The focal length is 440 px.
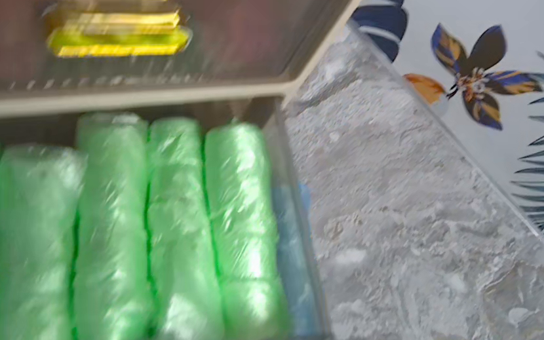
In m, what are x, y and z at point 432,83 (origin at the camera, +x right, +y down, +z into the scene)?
(0.209, -0.108, 0.576)

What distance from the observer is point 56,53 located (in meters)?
0.15

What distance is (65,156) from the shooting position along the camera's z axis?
20.7cm

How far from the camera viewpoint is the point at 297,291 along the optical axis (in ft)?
0.72

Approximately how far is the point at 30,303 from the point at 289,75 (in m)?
0.15

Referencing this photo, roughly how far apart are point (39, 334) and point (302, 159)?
0.916 feet

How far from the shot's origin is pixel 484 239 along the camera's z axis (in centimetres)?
46.4

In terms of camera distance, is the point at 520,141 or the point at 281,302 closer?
the point at 281,302

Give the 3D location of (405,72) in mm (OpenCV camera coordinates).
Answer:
(180, -125, 594)

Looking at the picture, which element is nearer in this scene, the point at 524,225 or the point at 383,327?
the point at 383,327

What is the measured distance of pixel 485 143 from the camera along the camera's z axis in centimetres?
56.5

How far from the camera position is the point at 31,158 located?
200 millimetres

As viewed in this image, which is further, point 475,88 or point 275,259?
point 475,88

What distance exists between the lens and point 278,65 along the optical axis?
0.709ft

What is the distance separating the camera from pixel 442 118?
589mm

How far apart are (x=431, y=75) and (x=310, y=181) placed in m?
0.26

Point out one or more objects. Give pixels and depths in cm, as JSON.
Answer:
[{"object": "gold handle", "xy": [115, 31], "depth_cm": 15.2}]

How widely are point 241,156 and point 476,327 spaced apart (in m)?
0.31
